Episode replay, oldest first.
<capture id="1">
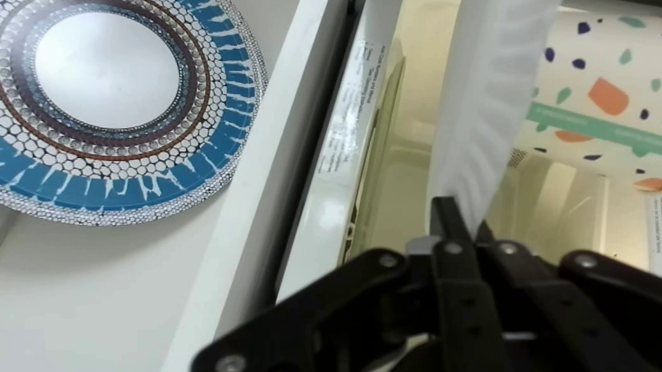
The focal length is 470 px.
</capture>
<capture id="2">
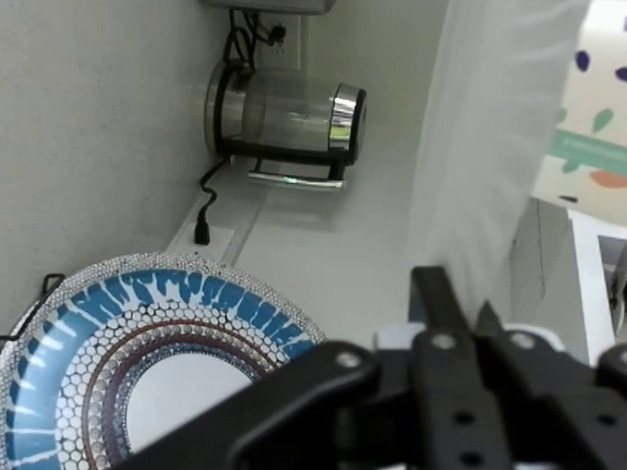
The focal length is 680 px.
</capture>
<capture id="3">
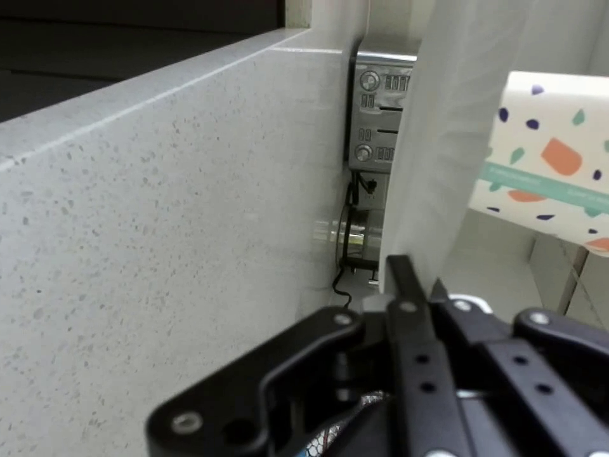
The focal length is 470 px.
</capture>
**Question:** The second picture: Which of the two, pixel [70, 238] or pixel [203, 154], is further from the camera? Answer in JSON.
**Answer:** {"result": "pixel [203, 154]"}

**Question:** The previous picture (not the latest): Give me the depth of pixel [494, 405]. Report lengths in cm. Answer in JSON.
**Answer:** {"result_cm": 10.0}

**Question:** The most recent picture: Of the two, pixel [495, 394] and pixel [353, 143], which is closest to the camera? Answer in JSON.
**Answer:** {"result": "pixel [495, 394]"}

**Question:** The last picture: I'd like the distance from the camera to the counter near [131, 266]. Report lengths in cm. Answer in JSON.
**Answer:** {"result_cm": 24.4}

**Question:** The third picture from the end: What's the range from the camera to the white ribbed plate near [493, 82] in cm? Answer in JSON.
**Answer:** {"result_cm": 14.0}

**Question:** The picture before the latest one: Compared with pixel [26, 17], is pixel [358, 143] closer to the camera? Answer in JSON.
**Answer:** {"result": false}

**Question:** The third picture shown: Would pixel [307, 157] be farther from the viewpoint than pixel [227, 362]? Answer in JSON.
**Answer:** {"result": true}

